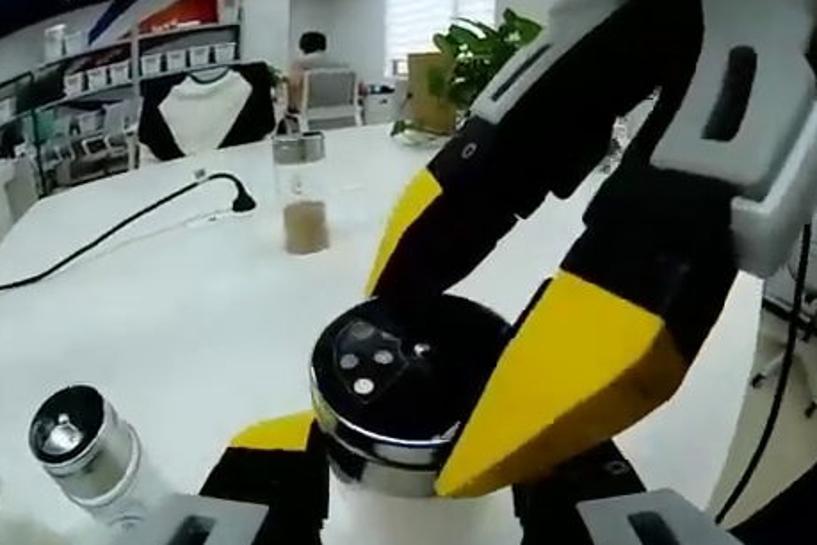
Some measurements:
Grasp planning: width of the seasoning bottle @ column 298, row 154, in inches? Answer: Close to 1.9 inches.
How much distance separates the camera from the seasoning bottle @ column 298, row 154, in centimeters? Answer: Close to 34.3 centimeters.
